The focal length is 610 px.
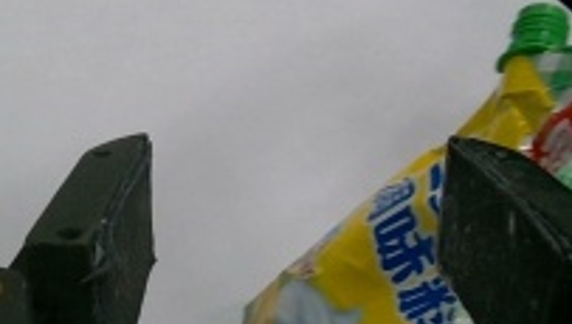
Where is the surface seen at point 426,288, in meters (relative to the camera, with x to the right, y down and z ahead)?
(0.044, 0.040, 0.197)

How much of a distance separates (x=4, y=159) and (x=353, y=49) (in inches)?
10.46

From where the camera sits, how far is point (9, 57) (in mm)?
332

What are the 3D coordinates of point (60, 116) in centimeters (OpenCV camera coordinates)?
(-12.2, -2.4, 32.2)

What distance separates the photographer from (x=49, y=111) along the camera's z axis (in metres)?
0.321

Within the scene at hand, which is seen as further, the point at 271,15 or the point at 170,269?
the point at 271,15

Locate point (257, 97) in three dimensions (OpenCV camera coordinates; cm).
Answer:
(-1.9, -4.1, 39.2)

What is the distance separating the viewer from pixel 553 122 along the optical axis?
0.173 m

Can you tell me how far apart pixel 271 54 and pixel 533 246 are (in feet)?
1.165

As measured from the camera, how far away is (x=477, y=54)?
0.523 metres

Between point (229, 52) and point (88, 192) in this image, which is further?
point (229, 52)

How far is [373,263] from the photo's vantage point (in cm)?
20.8

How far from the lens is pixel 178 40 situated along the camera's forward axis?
0.393 metres

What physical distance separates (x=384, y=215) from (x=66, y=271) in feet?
0.491

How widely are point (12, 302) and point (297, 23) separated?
0.406m

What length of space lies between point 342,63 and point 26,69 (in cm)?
21.8

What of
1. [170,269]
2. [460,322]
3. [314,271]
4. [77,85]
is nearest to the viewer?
[460,322]

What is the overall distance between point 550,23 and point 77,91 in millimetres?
244

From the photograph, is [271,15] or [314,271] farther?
[271,15]

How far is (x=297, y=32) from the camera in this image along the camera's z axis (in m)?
0.447

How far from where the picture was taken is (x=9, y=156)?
29.5 centimetres

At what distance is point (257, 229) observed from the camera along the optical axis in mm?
331

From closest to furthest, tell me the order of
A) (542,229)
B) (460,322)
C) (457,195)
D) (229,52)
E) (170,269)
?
(542,229)
(457,195)
(460,322)
(170,269)
(229,52)
